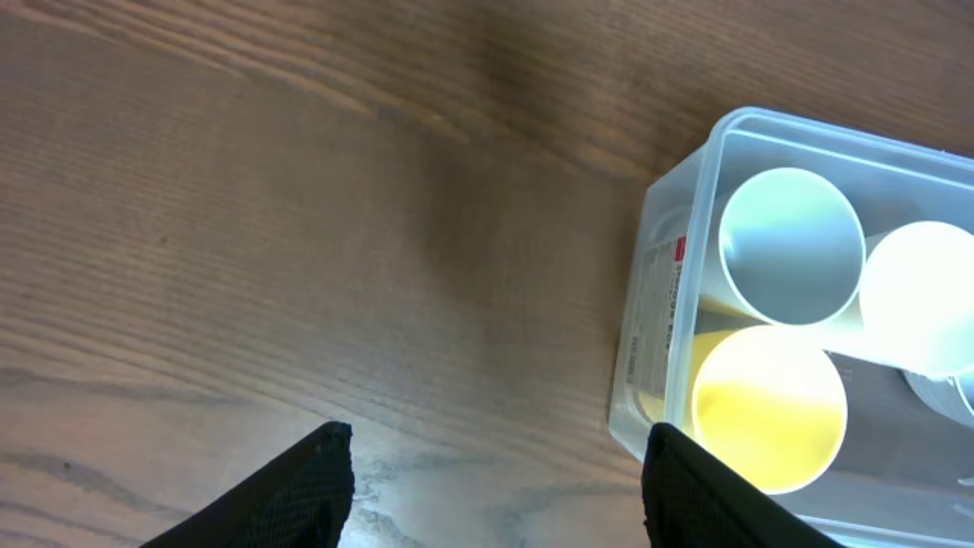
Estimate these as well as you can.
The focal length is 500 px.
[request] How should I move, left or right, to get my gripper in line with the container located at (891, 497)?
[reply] right
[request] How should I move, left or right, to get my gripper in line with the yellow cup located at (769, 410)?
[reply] right
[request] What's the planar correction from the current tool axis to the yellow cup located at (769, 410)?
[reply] right: 13.8 centimetres; down: 9.4 centimetres
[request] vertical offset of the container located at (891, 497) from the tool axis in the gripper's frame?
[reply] down: 20.1 centimetres
